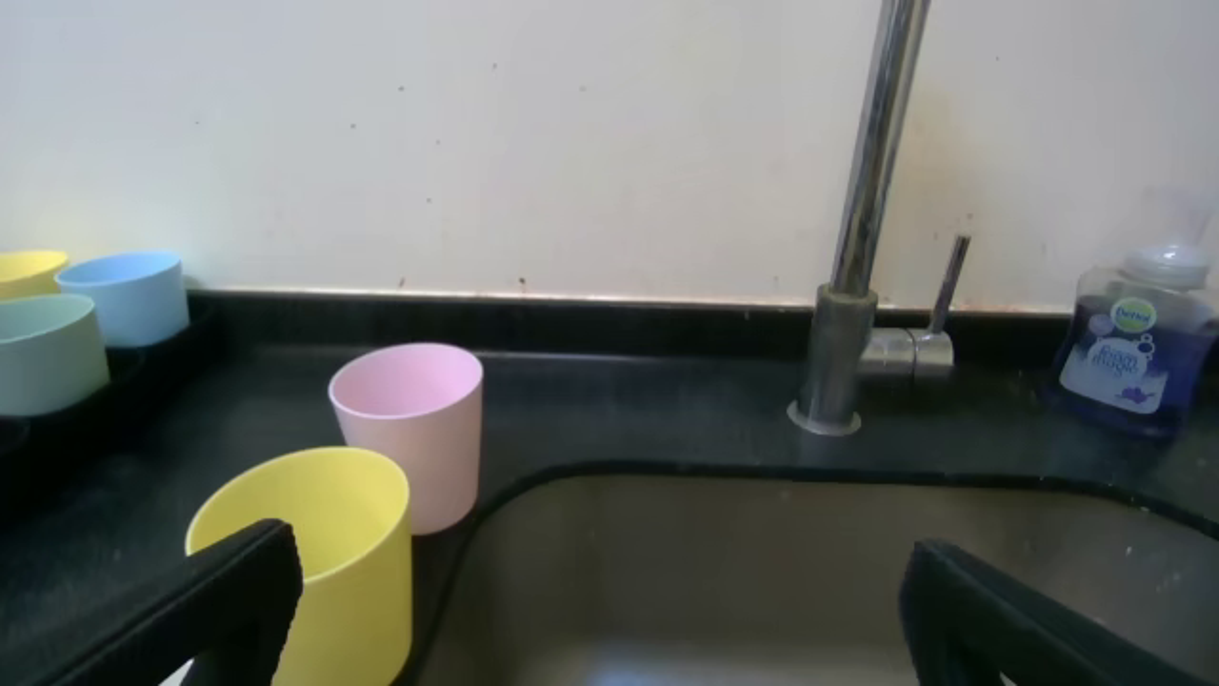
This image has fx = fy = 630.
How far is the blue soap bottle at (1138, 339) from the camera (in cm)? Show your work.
True size ~ 12.4 cm
Endpoints: (1113, 425), (1167, 244)
Apparent size = sqrt((1167 - 1113)**2 + (425 - 244)**2) = 189 px
Depth = focal length * true size / apparent size = 630 * 12.4 / 189 = 41.3 cm
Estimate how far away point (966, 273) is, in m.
0.482
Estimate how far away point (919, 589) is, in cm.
9.2
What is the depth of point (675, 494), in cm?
37.7
